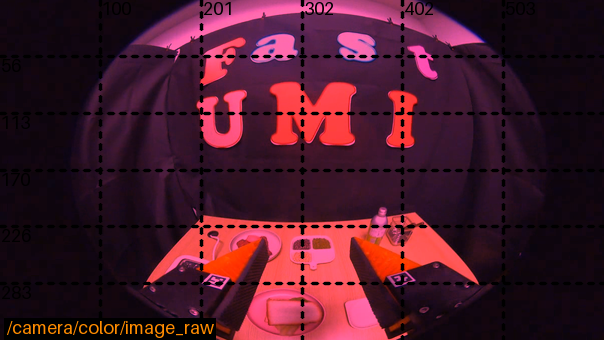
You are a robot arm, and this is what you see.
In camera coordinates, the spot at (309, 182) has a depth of 76.5 cm.
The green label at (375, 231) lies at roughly 47.8 cm from the camera.
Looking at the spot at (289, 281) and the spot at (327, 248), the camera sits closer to the spot at (289, 281).
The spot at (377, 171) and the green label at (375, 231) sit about 34.9 cm from each other.
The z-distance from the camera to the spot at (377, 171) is 71.6 cm.
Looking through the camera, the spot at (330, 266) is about 44.8 cm away.
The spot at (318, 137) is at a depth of 69.6 cm.
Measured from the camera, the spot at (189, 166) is 82.5 cm away.
